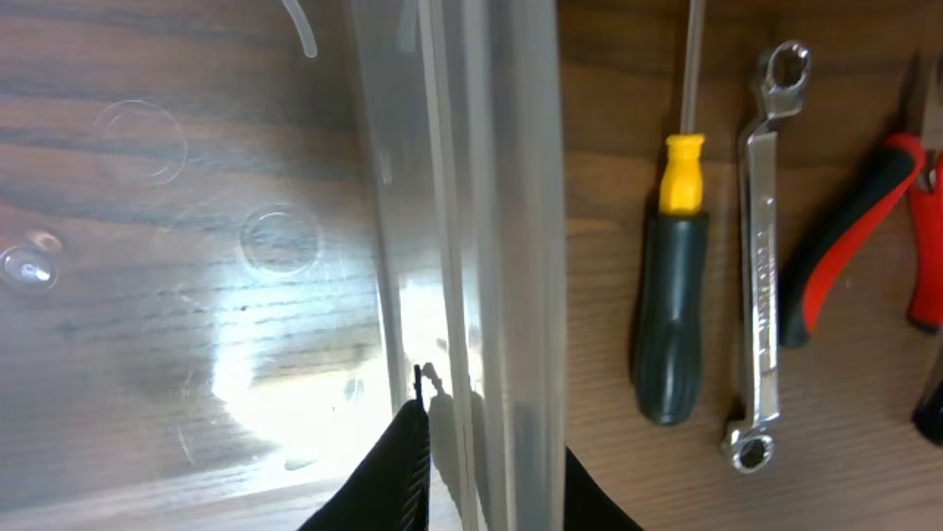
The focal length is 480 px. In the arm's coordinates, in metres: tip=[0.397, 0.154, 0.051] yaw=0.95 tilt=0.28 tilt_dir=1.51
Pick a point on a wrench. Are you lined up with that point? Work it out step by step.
Wrench: pixel (787, 61)
Going straight down, the gripper lands at: (422, 322)
Error right in the image ~ 0.115 m
Error up in the image ~ 0.080 m
Image right, in the arm's axes = (cos(yaw), sin(yaw)) = (cos(0.95), sin(0.95)) = (0.582, 0.813)
Image up, in the arm's axes = (-sin(yaw), cos(yaw)) = (-0.813, 0.582)
Move = error right * image right + error up * image up = 0.115 * (0.582, 0.813) + 0.080 * (-0.813, 0.582) = (0.002, 0.140) m
Goal = tip + move = (0.397, 0.154) + (0.002, 0.140) = (0.399, 0.294) m
Length of the move = sqrt(0.002**2 + 0.140**2) = 0.140 m
Lined up (within 0.02 m)? 0.140 >= 0.02, so no
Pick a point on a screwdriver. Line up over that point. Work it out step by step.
Screwdriver: pixel (666, 360)
Going straight down, the gripper lands at: (422, 322)
Error right in the image ~ 0.079 m
Error up in the image ~ -0.015 m
Image right, in the arm's axes = (cos(yaw), sin(yaw)) = (cos(0.95), sin(0.95)) = (0.582, 0.813)
Image up, in the arm's axes = (-sin(yaw), cos(yaw)) = (-0.813, 0.582)
Move = error right * image right + error up * image up = 0.079 * (0.582, 0.813) + (-0.015) * (-0.813, 0.582) = (0.058, 0.055) m
Goal = tip + move = (0.397, 0.154) + (0.058, 0.055) = (0.455, 0.209) m
Length of the move = sqrt(0.058**2 + 0.055**2) = 0.080 m
Already lined up (within 0.02 m)? 0.080 >= 0.02, so no
